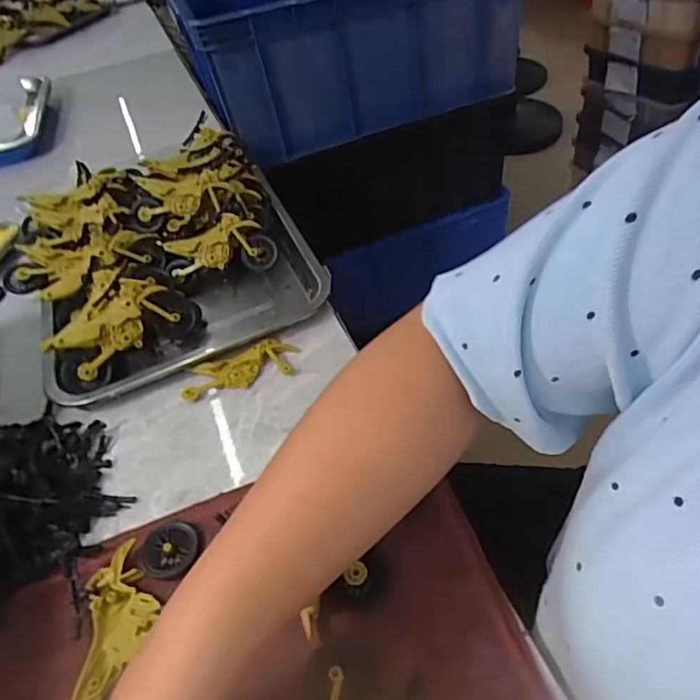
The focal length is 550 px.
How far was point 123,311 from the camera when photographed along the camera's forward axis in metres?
0.506

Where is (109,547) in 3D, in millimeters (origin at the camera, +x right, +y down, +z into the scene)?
(-166, 137, 414)

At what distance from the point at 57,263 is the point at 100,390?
0.654ft

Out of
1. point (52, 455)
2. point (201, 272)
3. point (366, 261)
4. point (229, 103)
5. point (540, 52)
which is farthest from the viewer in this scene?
point (540, 52)

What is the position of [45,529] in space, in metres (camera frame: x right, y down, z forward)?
(-0.210, 0.125, 0.419)

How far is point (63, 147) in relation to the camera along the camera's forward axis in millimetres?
866

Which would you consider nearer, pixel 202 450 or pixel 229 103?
pixel 202 450

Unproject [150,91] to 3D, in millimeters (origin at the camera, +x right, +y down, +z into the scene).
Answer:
(-320, -421, 917)

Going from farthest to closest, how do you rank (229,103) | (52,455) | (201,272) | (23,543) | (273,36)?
(229,103), (273,36), (201,272), (52,455), (23,543)

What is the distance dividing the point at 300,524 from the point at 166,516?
0.671 ft

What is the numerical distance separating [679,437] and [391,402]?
0.130 m

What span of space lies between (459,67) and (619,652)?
94.9 centimetres

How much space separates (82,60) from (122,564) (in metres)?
1.158

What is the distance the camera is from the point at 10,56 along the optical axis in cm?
119.0

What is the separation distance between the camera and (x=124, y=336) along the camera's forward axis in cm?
51.1

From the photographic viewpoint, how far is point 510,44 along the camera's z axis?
92.1 centimetres

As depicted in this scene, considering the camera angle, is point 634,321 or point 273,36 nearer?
point 634,321

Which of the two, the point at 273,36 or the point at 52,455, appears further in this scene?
the point at 273,36

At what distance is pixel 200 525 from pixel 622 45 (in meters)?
1.650

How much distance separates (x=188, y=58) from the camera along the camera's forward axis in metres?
1.023

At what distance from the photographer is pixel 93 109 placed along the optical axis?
91.1cm

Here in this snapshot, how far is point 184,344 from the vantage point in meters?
0.547

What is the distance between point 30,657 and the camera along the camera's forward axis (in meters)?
0.364
